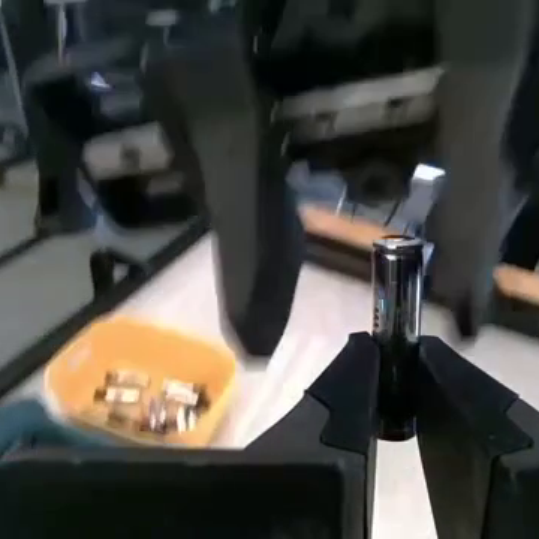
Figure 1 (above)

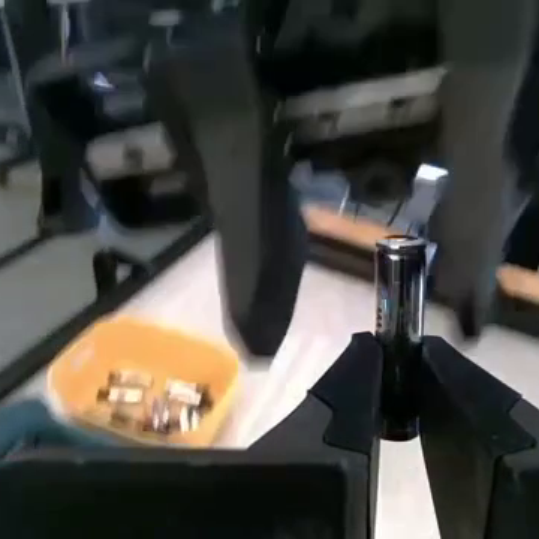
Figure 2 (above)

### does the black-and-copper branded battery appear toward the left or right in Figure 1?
right

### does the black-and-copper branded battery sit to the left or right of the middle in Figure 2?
right

